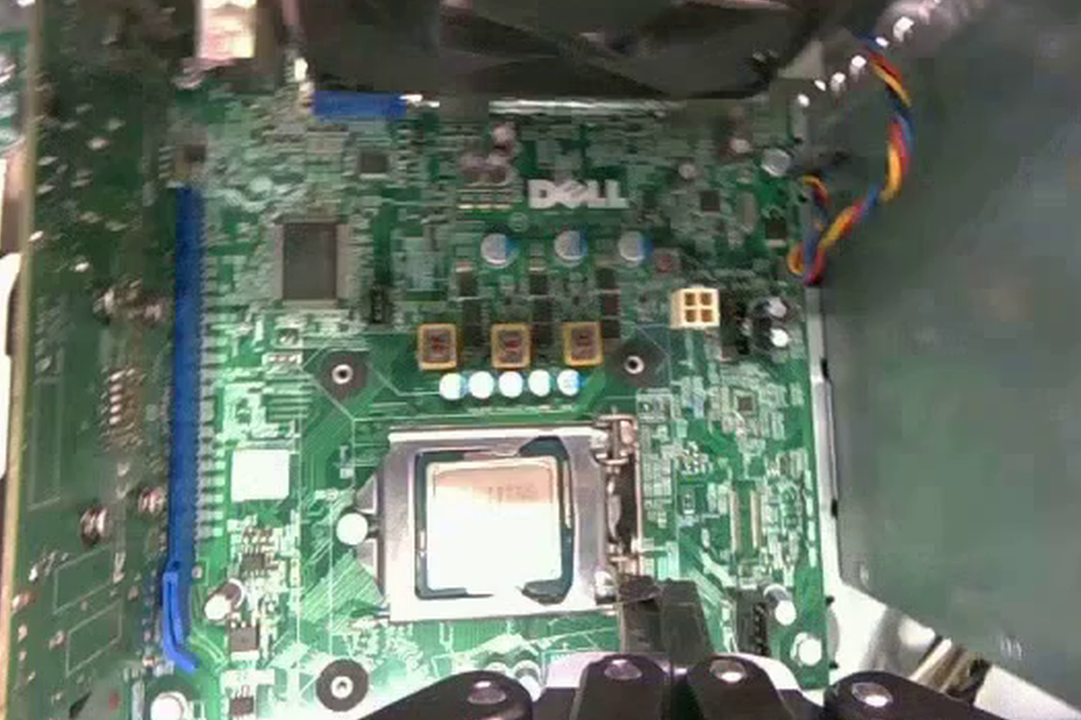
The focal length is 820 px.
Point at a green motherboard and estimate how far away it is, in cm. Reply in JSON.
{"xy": [473, 368], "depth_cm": 21.1}
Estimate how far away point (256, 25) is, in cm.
19.4
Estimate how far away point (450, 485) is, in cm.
20.2
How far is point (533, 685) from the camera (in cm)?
19.7
